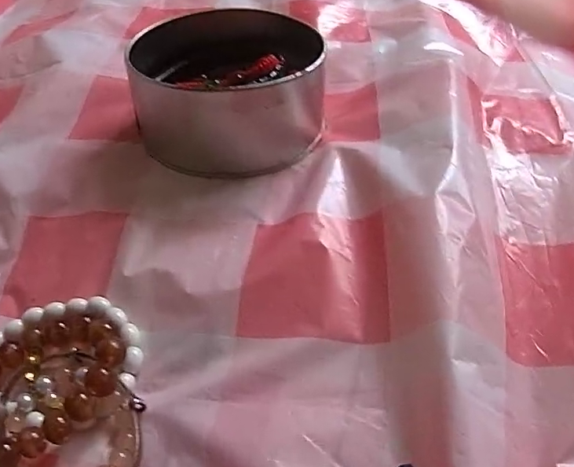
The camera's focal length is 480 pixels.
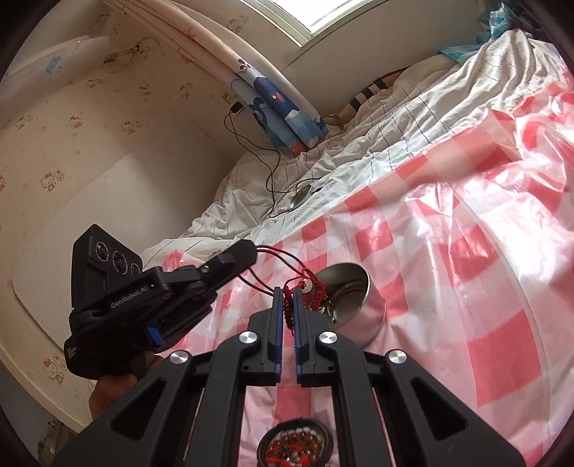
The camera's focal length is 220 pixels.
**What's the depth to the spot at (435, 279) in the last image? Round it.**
approx. 17 centimetres

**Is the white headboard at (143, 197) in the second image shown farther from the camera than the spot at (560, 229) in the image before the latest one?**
yes

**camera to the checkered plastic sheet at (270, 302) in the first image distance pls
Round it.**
approx. 18 centimetres

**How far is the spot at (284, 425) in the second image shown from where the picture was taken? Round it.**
approx. 17 centimetres

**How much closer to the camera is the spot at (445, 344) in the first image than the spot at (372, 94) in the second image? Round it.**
58 centimetres

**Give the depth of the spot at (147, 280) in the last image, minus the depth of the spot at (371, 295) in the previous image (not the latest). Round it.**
-7 centimetres

